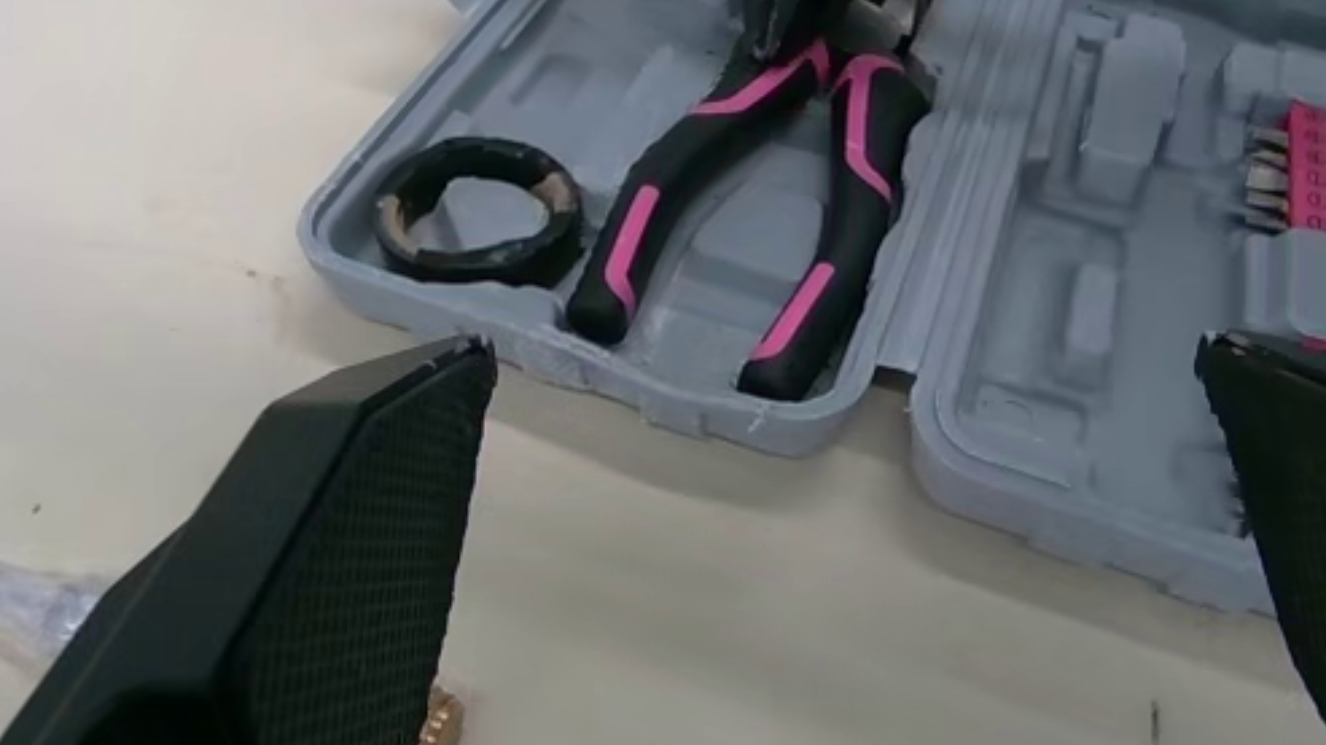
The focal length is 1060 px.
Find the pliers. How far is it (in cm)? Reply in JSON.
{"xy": [875, 90], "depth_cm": 24.8}
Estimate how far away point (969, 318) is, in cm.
20.6
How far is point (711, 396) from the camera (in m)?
0.188
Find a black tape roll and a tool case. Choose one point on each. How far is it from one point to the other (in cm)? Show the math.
Black tape roll: at (536, 259), depth ≈ 21.4 cm
Tool case: at (1109, 57), depth ≈ 26.5 cm
Offset in the image plane ≈ 14.3 cm
Depth offset = 26.5 − 21.4 = 5.1 cm
Total distance = √(offset in the image plane² + depth offset²) = √(14.3² + 5.1²) = 15.2 cm
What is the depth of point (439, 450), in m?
0.086
